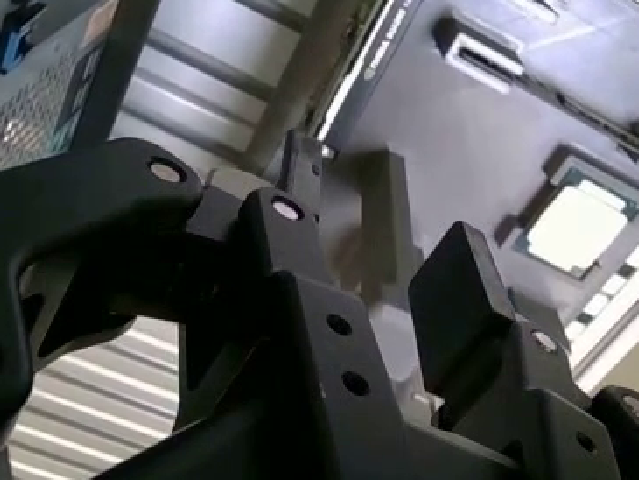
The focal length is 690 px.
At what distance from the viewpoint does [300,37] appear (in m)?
0.33

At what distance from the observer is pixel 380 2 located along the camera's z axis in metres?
0.25

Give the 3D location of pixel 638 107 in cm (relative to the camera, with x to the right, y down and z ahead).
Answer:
(15.8, -6.6, 33.5)

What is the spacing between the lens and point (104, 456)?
497 millimetres

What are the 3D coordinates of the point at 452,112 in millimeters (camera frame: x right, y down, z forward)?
(66, -63, 341)

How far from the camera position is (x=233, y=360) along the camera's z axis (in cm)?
10.1

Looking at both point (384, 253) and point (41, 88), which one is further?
point (384, 253)

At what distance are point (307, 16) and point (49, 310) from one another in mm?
263

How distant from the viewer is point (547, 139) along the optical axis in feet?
1.14

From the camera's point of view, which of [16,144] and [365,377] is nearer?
[365,377]

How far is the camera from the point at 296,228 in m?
0.11

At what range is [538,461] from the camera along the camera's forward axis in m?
0.09

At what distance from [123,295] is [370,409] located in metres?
0.05

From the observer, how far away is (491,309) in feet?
0.41

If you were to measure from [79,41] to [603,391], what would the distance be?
23.7 centimetres

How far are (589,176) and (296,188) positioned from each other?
257mm

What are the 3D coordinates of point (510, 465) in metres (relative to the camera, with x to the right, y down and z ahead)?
(0.025, 0.029, 0.089)

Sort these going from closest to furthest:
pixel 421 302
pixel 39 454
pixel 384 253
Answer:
pixel 421 302
pixel 384 253
pixel 39 454

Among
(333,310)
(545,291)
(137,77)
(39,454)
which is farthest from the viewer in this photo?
(39,454)

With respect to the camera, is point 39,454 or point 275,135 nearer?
point 275,135

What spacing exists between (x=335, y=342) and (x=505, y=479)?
1.09 inches

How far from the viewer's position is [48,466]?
50.5 cm

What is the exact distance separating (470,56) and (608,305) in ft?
0.63
